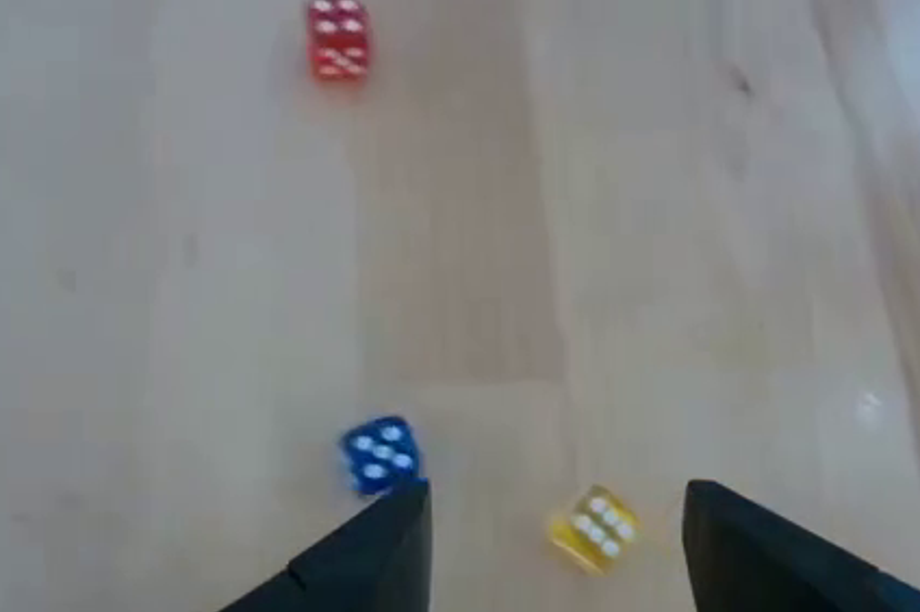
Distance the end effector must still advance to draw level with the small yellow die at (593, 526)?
3.8 centimeters more.

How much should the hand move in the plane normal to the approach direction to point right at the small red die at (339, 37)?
Move the gripper 4.8 centimeters left and 7.9 centimeters up.

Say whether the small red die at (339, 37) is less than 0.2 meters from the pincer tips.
yes

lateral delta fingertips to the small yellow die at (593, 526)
Around 1.3 centimeters right.

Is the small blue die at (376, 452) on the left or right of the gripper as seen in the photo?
Looks like left.

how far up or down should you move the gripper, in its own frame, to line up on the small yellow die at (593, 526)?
It's 2.6 centimeters down in the gripper's frame.

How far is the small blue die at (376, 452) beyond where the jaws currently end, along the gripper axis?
3.4 centimeters.

